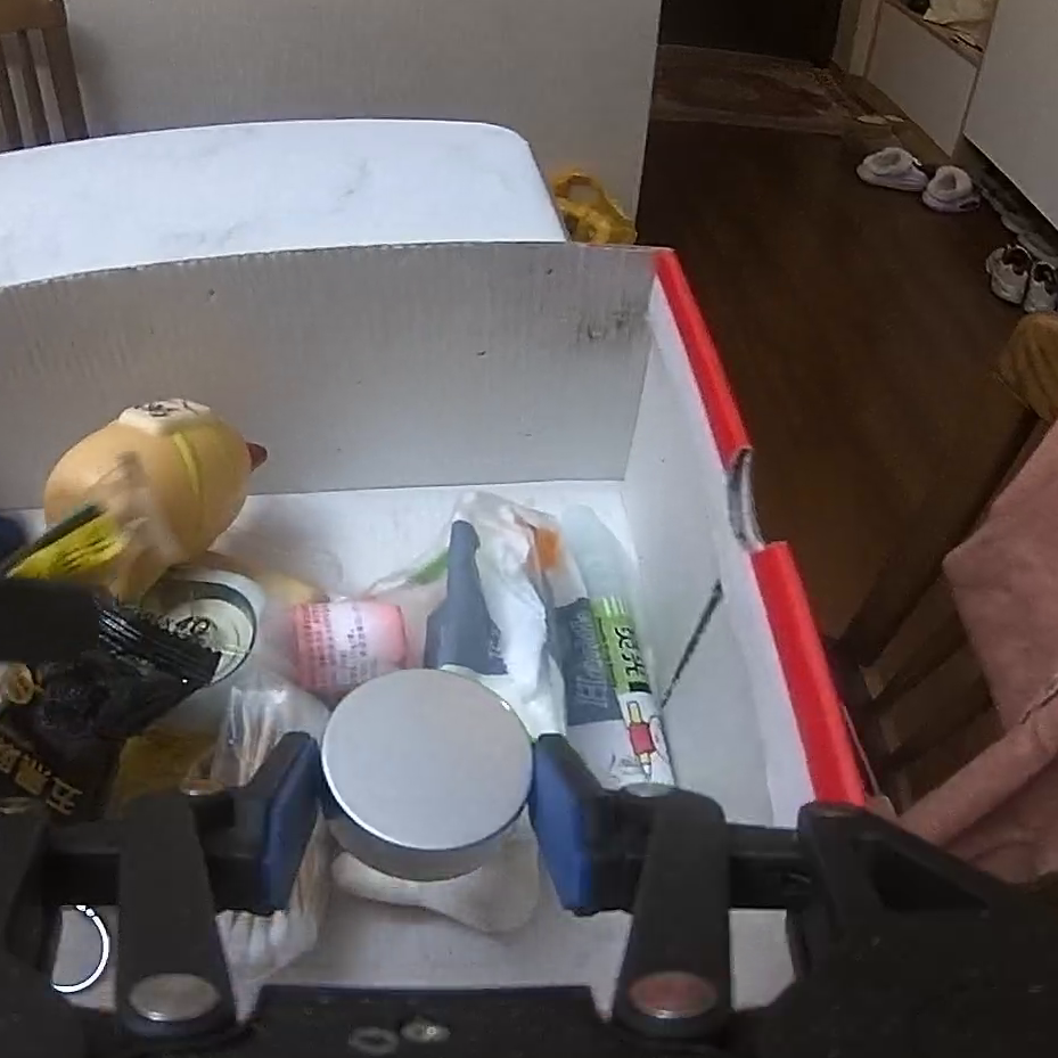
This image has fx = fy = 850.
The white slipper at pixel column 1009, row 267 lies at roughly 165.0 cm from the camera.
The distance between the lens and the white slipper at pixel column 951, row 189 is 189.9 cm.
